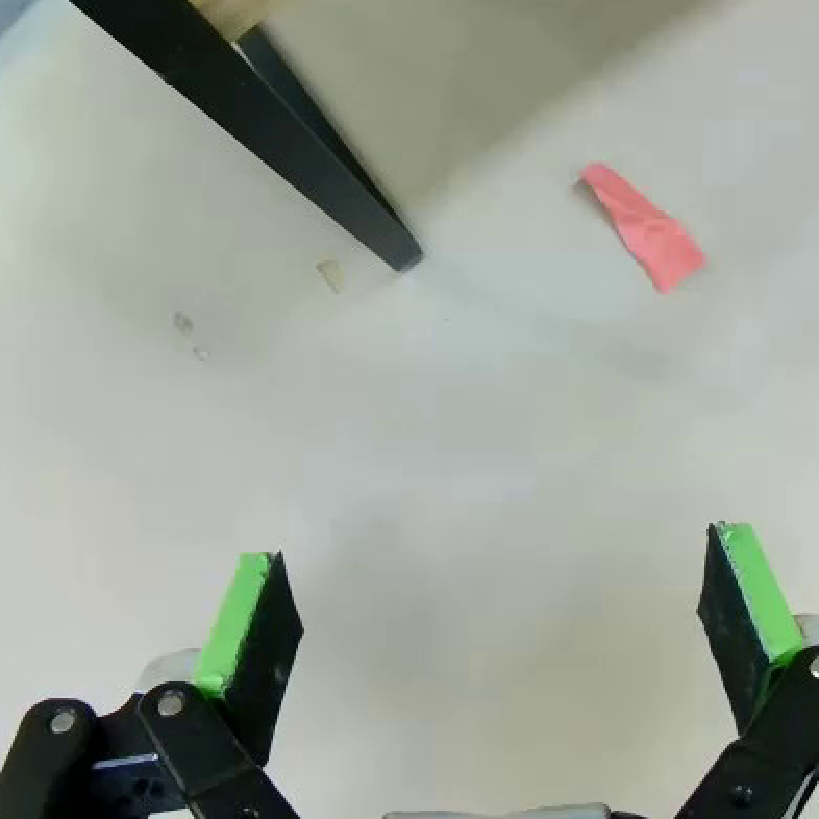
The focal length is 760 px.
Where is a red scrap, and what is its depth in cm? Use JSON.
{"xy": [640, 221], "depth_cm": 24.1}
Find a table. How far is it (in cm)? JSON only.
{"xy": [392, 447], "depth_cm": 24.7}
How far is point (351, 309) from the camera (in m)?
0.256
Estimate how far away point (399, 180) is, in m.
0.259
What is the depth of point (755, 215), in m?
0.234
